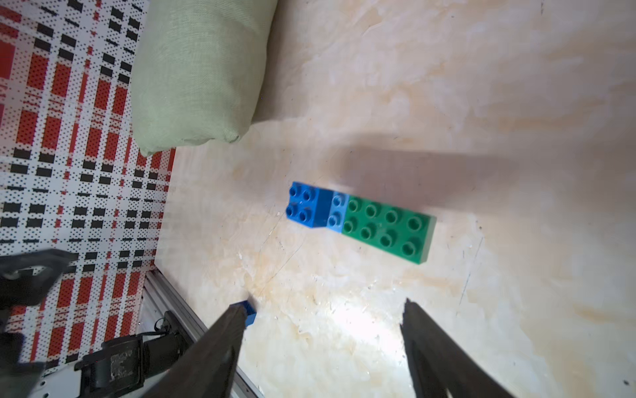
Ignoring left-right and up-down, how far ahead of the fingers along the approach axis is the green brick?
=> Approximately 7.2 cm.
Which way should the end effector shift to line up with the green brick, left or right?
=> Right.
